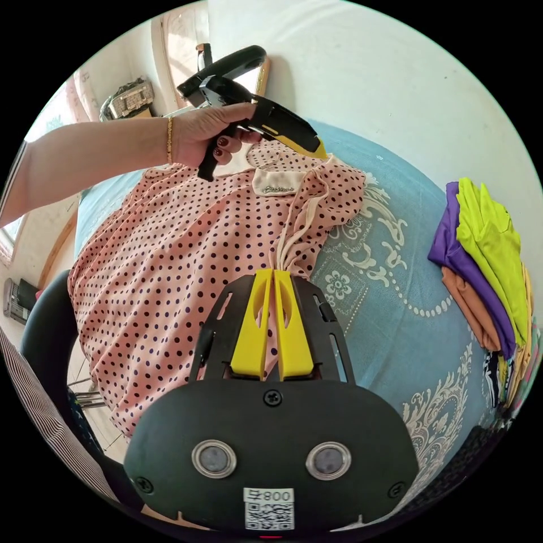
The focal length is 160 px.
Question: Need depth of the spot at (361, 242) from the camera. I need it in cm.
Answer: 22.3

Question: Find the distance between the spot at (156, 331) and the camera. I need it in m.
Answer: 0.170

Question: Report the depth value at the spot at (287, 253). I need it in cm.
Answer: 19.7

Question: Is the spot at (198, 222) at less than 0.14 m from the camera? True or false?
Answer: False

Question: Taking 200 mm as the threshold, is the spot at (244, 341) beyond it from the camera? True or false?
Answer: False

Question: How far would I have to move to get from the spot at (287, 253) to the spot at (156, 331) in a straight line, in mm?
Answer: 204

